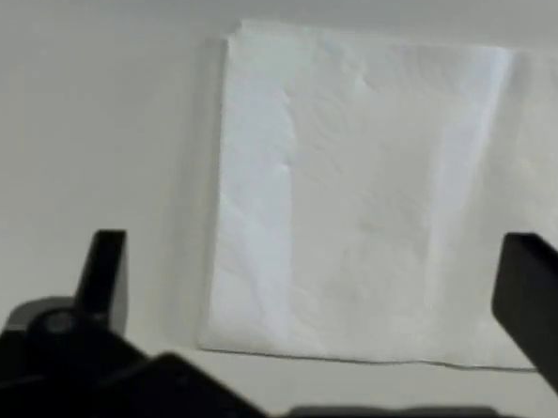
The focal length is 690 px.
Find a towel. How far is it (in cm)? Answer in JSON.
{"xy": [381, 213], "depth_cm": 38.4}
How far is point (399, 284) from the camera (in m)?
0.39
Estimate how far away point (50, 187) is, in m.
0.37
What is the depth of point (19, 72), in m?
0.35
